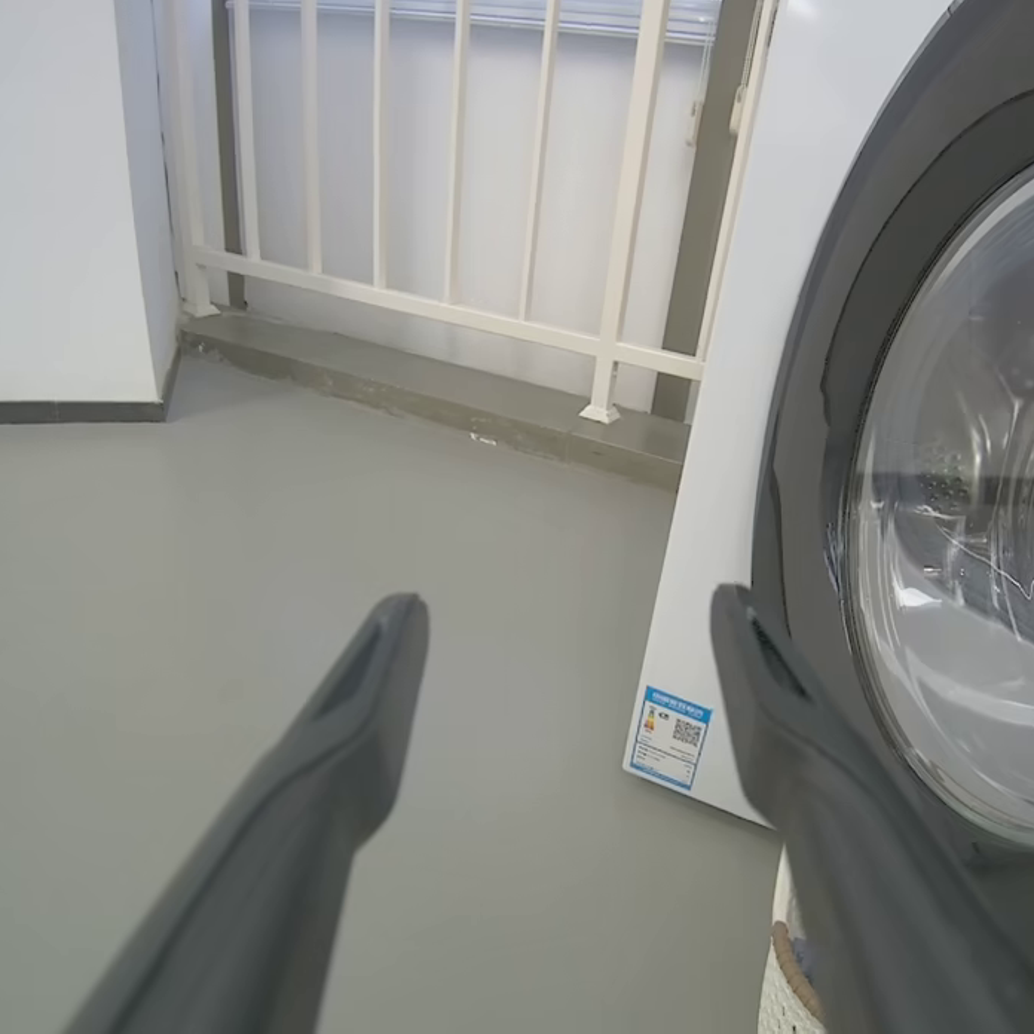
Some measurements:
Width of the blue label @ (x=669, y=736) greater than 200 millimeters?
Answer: no
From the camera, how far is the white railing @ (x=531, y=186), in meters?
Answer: The white railing @ (x=531, y=186) sits about 1.323 meters away.
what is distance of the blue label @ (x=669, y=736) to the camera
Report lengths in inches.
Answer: About 26.4 inches from the camera.
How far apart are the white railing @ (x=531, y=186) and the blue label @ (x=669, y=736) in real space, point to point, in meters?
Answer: The distance is about 1.013 meters.
